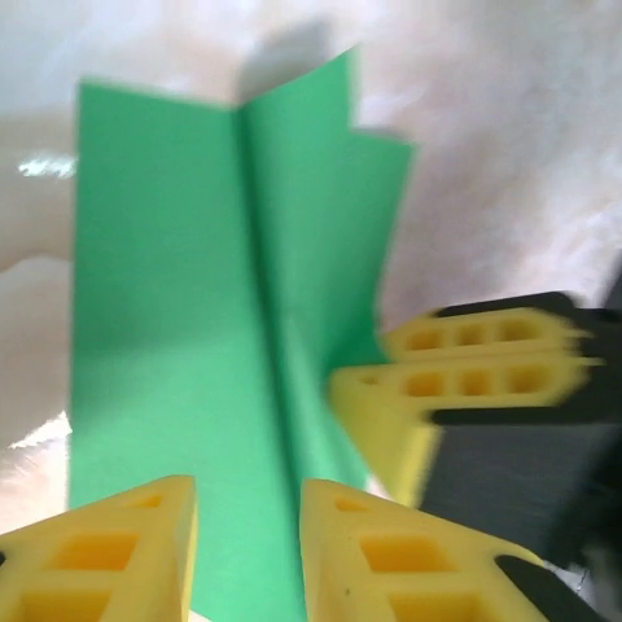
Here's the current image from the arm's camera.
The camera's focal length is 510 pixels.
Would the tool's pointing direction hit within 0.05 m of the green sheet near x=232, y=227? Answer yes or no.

yes

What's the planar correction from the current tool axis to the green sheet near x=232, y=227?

0.004 m to the left, 0.040 m up

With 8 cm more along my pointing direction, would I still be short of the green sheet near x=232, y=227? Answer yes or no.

no

